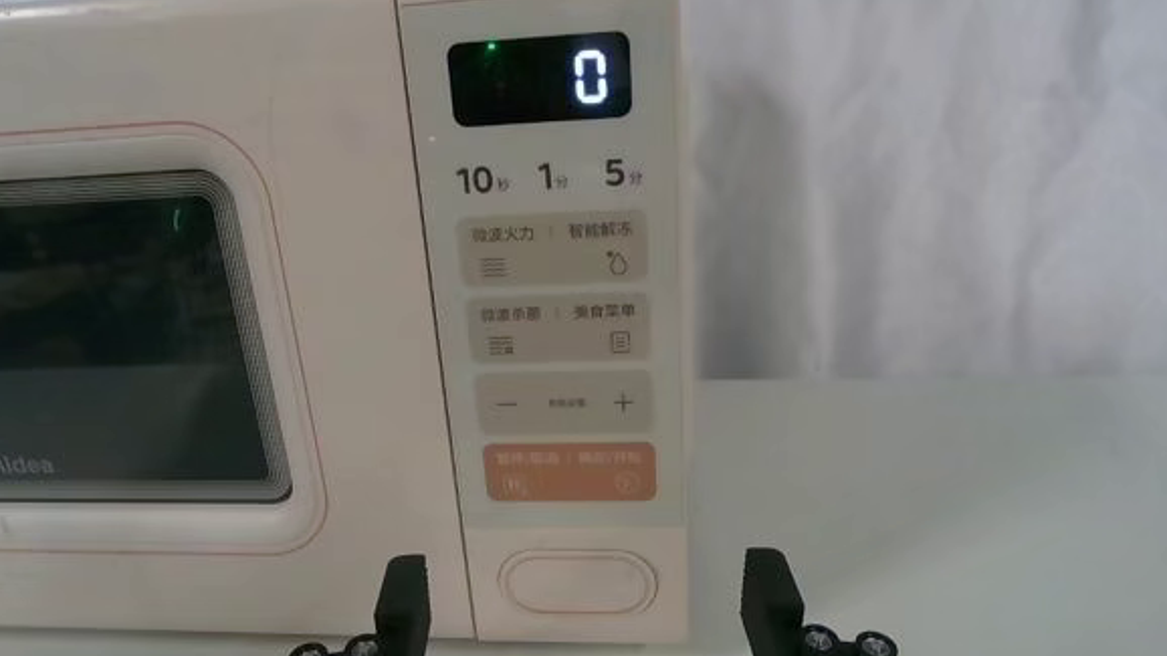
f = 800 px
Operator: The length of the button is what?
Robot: 5.7 centimetres
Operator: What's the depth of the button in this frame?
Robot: 28.8 centimetres
